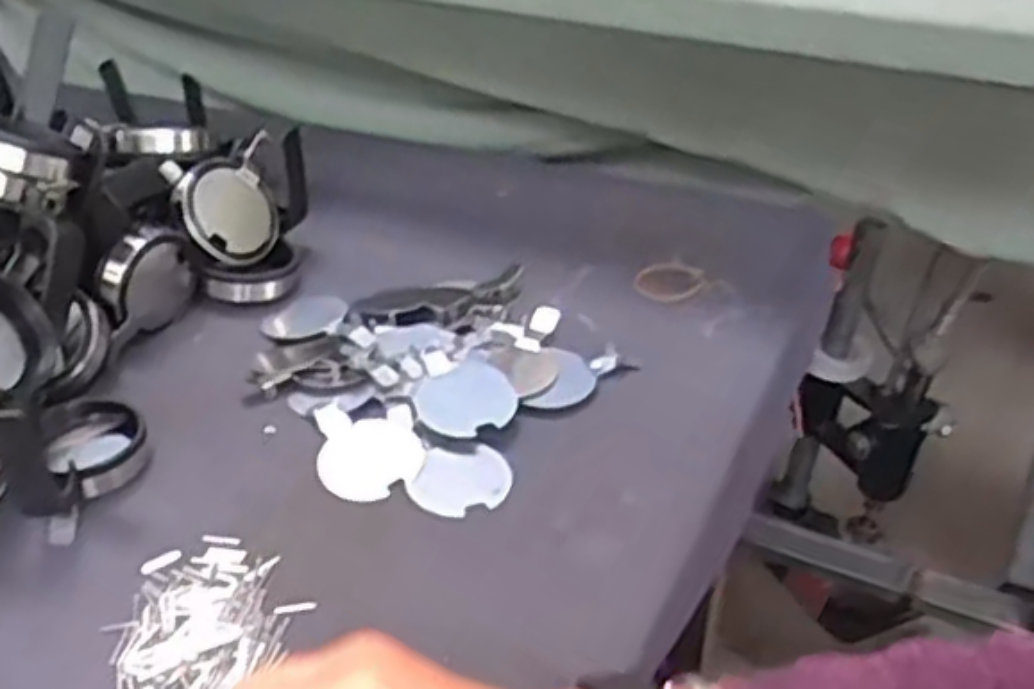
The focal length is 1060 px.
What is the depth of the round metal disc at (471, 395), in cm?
60.1
